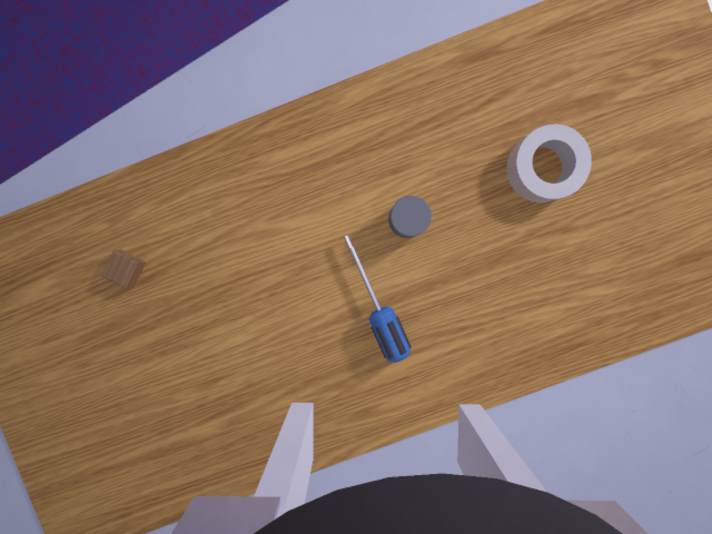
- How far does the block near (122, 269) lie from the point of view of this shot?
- The scene depth at the block near (122, 269) is 28.3cm.
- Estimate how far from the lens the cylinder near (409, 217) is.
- From the viewpoint of this photo, the cylinder near (409, 217) is 26.5cm away.
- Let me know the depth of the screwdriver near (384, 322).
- The depth of the screwdriver near (384, 322) is 27.2cm.
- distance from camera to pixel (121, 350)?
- Relative to the camera, pixel (121, 350) sits at a depth of 29.9cm.
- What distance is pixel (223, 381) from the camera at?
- The z-distance from the camera to pixel (223, 381) is 29.8cm.
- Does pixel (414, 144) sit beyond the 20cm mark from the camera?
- Yes
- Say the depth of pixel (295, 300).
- Measured from the camera, pixel (295, 300) is 29.4cm away.
